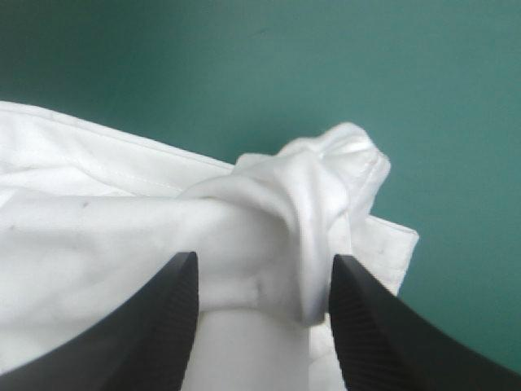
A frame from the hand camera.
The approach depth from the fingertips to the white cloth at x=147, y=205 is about 3 cm.
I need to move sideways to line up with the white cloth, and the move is 4 cm to the left.
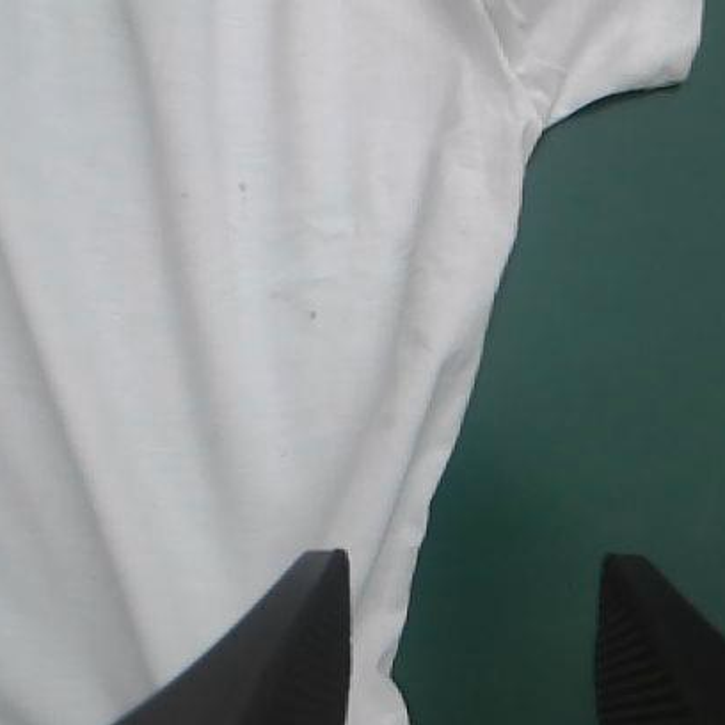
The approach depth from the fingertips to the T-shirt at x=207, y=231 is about 21 cm.
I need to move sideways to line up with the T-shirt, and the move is 9 cm to the left.
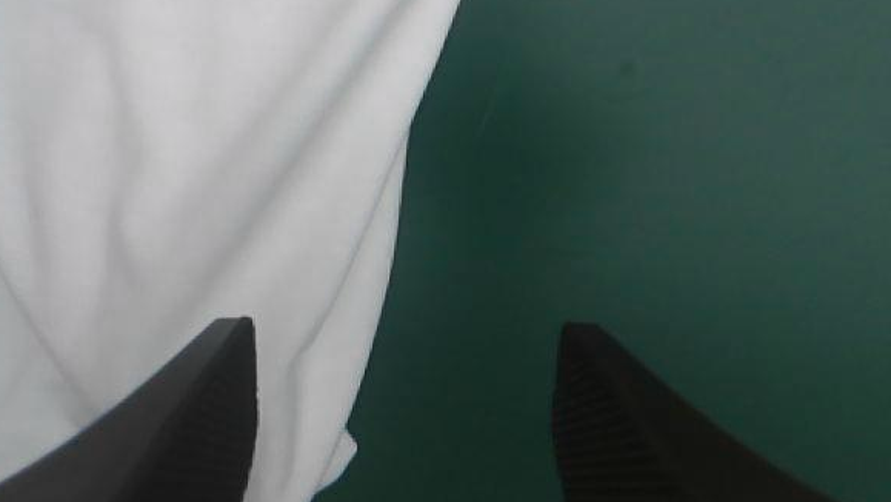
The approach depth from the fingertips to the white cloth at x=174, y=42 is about 10 cm.
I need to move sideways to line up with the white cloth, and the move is 6 cm to the left.
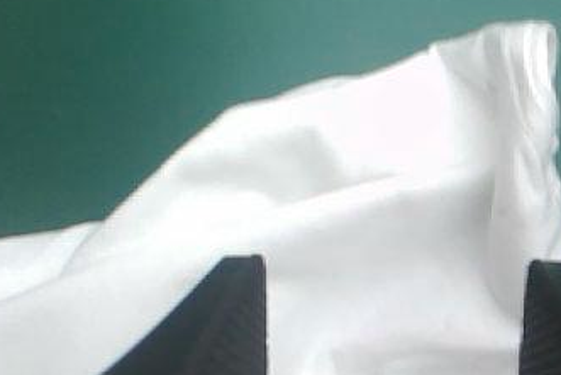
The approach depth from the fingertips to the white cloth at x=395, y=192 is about 11 cm.
